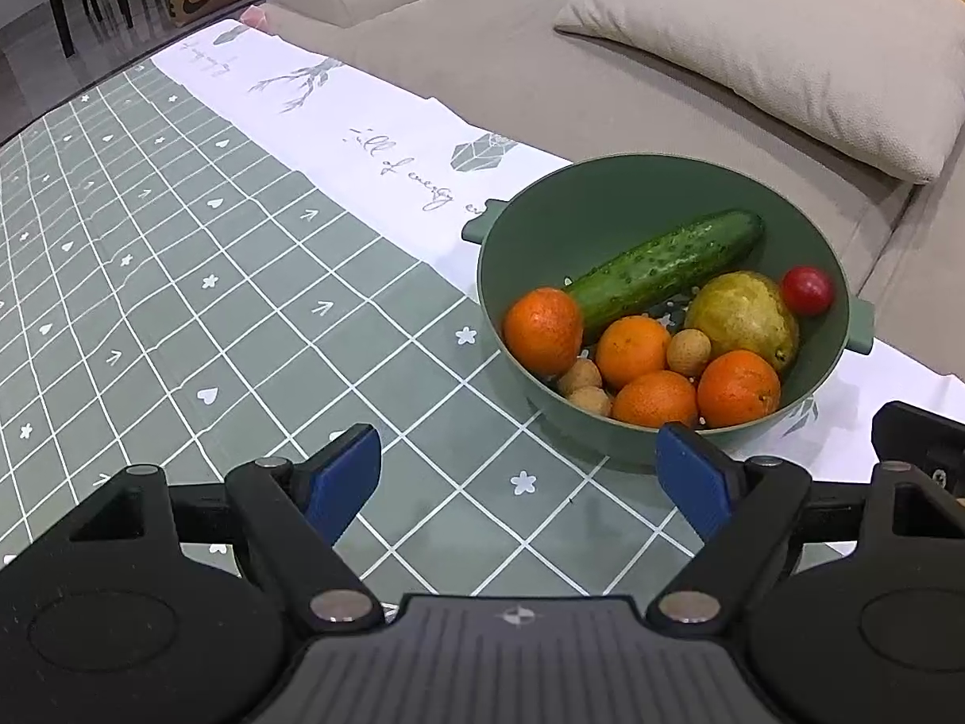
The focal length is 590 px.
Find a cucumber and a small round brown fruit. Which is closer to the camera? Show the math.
Cucumber: at (674, 261), depth ≈ 33.0 cm
Small round brown fruit: at (692, 348), depth ≈ 29.8 cm
Depths: 29.8 < 33.0
Answer: small round brown fruit
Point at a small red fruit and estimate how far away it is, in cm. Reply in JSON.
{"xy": [807, 287], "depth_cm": 28.9}
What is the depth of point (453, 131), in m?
0.529
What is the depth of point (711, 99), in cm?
53.6
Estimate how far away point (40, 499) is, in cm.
28.9
